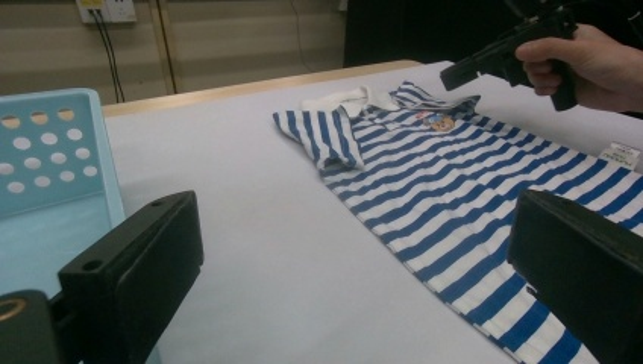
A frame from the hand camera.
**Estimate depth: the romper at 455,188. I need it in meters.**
The romper at 455,188 sits about 0.300 meters away.

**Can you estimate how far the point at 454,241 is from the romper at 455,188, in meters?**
Roughly 0.072 meters in a straight line.

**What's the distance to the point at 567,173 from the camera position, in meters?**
Roughly 0.334 meters.

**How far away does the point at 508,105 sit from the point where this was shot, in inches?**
About 19.3 inches.

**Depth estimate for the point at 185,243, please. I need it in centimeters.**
Close to 8.3 centimeters.

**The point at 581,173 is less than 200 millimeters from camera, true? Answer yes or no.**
No.

